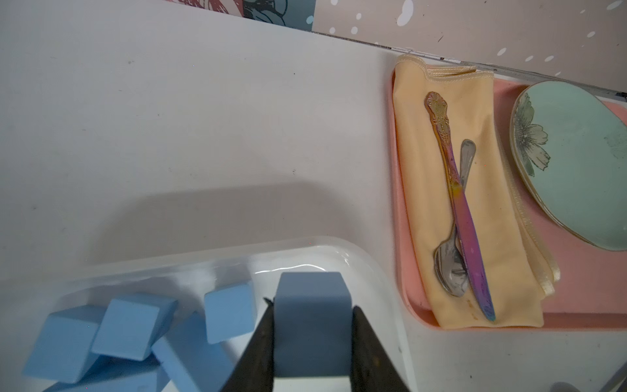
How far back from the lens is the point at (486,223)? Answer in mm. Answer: 227 millimetres
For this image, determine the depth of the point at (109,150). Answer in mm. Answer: 192 millimetres
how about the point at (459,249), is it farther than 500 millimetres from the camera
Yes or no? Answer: no
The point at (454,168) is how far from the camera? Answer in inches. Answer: 9.3 inches
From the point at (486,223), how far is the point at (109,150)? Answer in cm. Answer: 36.5 centimetres
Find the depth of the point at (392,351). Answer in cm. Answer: 13.9 centimetres
